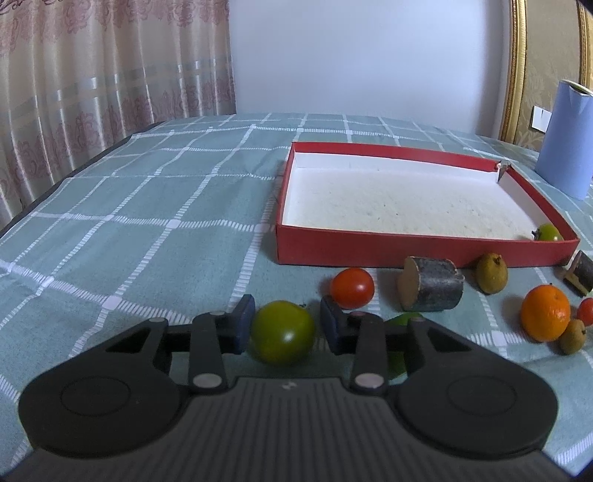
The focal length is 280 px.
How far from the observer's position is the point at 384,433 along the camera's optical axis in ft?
0.14

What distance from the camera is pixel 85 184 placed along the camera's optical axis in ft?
1.11

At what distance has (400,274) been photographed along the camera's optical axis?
18.9 cm

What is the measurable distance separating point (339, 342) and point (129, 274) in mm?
172

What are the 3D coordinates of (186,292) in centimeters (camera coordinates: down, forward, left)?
(3.9, 17.7, 7.1)

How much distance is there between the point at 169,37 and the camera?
800 mm

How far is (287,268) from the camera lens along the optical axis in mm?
198

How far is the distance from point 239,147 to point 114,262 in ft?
0.91

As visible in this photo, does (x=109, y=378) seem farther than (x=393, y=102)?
No

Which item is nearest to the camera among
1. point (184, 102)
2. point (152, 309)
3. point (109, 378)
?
point (109, 378)

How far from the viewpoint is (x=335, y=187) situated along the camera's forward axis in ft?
0.96

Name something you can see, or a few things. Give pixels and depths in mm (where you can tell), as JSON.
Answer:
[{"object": "small brownish pear", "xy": [491, 273], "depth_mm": 159}, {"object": "red box", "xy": [371, 252], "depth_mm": 182}, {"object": "small brown fruit", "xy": [573, 336]}, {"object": "green tomato", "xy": [282, 332], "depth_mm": 122}, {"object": "green fruit", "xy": [402, 320]}, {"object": "red tomato", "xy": [352, 288], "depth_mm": 160}]

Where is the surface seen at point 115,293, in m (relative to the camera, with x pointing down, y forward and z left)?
(0.043, 0.171, 0.128)

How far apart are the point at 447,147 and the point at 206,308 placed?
1.625 ft

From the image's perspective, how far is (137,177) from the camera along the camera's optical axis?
0.34 m

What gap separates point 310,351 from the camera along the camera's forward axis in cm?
14.2

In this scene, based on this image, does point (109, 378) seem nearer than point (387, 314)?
Yes

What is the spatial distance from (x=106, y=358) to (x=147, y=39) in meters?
1.04
